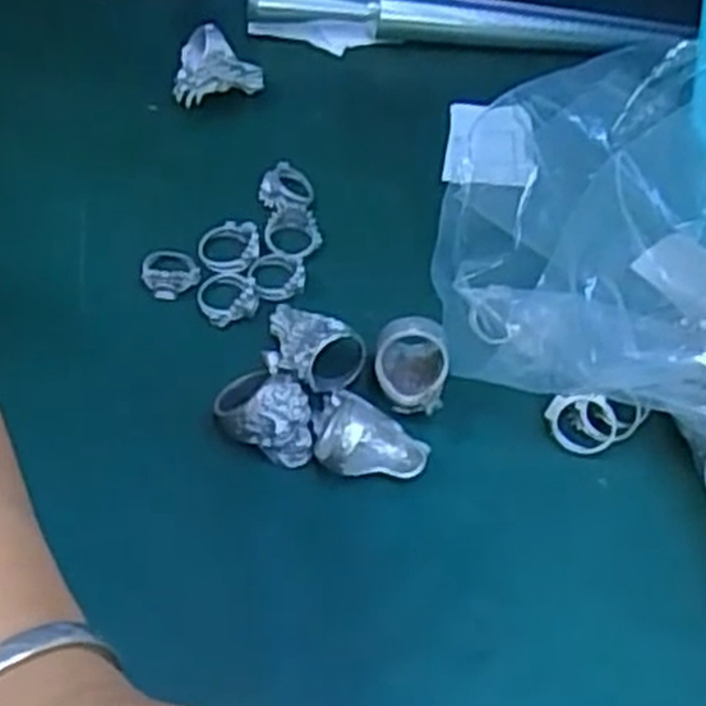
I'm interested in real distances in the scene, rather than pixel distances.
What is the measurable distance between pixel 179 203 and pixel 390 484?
14.9 cm

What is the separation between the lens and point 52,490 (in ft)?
0.98

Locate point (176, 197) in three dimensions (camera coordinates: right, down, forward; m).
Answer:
(-0.073, -0.063, 0.385)

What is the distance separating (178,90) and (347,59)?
92 millimetres

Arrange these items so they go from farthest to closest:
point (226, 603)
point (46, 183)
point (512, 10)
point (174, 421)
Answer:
point (512, 10) > point (46, 183) > point (174, 421) > point (226, 603)

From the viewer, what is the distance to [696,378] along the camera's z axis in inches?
12.36

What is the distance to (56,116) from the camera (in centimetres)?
40.6

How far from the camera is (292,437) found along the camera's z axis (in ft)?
1.01

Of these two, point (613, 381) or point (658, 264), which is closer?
point (613, 381)

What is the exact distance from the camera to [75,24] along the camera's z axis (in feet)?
1.48

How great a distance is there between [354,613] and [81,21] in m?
0.32

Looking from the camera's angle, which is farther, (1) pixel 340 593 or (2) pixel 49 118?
(2) pixel 49 118

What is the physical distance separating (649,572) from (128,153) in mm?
263

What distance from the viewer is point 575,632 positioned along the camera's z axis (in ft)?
0.97

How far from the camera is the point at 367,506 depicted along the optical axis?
31.3 centimetres

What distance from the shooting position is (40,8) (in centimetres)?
45.5

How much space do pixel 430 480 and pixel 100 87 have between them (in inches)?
9.36

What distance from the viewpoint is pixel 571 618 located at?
0.30 m

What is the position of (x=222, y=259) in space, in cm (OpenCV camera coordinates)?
(-5.1, -3.6, 36.4)

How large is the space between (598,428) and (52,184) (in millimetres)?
232

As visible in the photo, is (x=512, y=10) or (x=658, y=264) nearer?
(x=658, y=264)

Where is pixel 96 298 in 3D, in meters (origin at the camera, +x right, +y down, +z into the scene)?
(-0.096, -0.020, 0.343)

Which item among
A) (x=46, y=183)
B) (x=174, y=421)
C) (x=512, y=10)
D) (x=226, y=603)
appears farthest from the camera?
(x=512, y=10)
